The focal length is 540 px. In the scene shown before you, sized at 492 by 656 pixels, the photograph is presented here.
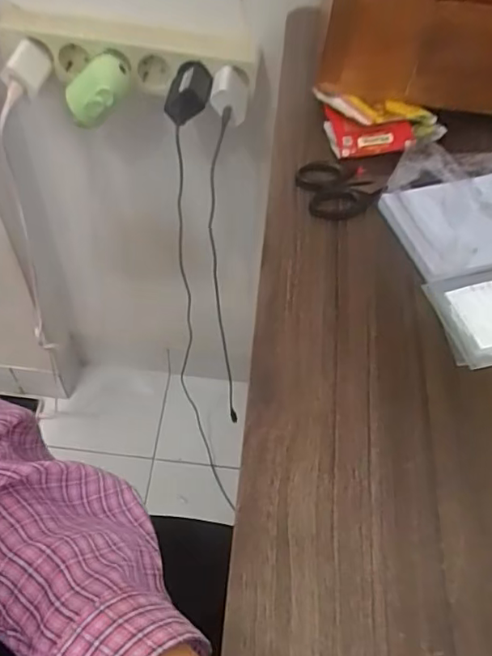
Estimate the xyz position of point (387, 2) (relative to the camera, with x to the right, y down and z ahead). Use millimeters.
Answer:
(99, -226, 420)

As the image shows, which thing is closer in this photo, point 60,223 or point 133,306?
point 60,223

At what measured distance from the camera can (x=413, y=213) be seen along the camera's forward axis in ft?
1.293

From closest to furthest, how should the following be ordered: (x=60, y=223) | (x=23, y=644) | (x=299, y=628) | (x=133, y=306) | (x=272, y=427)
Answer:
(x=23, y=644)
(x=299, y=628)
(x=272, y=427)
(x=60, y=223)
(x=133, y=306)

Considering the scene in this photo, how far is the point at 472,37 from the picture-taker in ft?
1.449

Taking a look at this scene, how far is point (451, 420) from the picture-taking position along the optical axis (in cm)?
31.9

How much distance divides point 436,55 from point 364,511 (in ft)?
1.178

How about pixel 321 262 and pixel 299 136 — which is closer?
pixel 321 262

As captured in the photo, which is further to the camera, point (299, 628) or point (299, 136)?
point (299, 136)

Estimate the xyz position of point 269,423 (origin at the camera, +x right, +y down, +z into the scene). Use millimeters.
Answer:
(13, 57, 304)

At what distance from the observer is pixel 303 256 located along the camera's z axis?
394 mm

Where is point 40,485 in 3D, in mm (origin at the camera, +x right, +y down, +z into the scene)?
(-113, 87, 278)

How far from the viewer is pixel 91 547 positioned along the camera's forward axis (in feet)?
0.786

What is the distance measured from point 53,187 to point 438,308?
2.000ft

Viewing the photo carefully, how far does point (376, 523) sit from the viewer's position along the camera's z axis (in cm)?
27.3

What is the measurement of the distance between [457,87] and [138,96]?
14.51 inches

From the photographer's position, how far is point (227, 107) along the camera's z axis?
0.614 m

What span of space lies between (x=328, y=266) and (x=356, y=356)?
0.078 m

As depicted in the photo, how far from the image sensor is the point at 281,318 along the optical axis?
1.161 ft

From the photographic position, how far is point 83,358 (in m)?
1.177

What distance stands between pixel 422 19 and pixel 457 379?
27.0cm

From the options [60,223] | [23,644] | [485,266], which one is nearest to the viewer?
[23,644]

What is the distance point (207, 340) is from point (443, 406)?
0.689 meters
